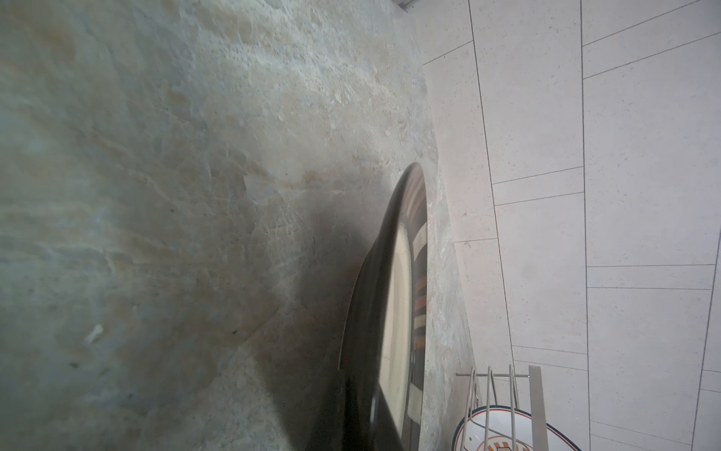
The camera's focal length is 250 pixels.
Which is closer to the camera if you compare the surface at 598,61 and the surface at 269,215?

the surface at 269,215

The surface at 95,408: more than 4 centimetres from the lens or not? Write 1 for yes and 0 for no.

1

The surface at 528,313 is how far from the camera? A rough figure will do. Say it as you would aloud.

fifty centimetres

